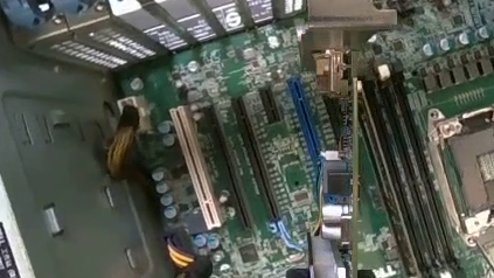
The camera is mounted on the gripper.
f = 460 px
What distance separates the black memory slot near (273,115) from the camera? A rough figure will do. 31 cm
